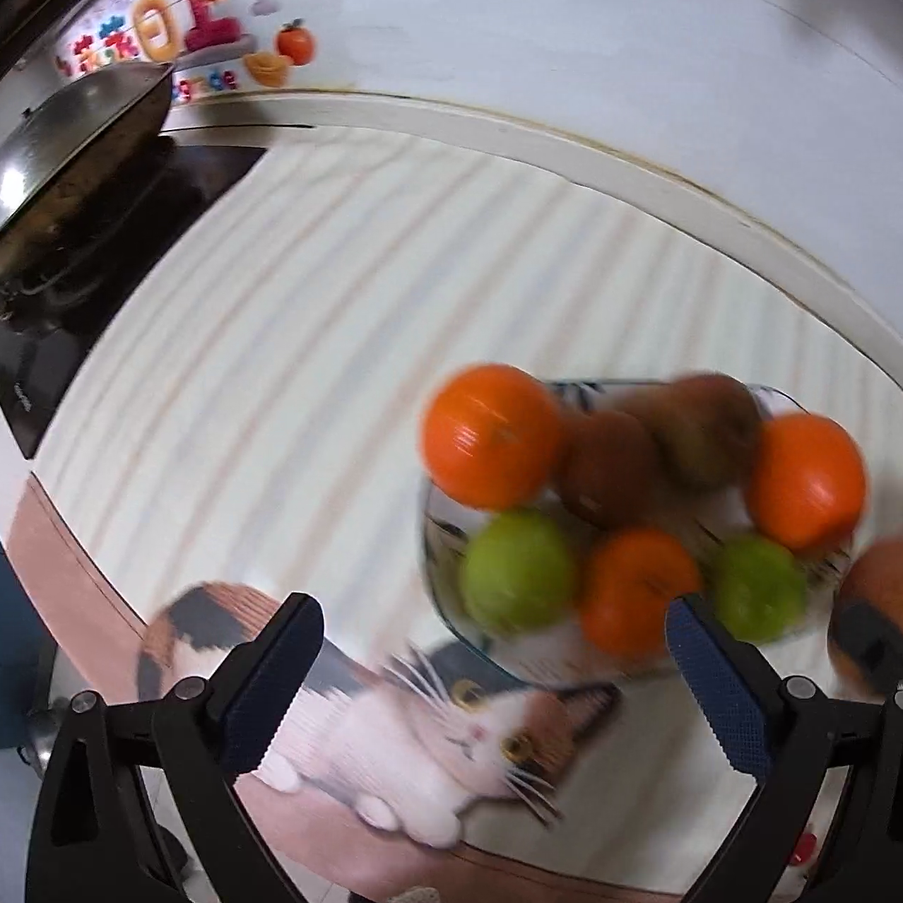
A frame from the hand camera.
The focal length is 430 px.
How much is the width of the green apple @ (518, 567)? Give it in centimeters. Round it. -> 5 cm
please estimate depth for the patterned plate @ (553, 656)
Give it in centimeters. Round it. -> 20 cm
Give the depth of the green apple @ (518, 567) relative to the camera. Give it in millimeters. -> 172 mm
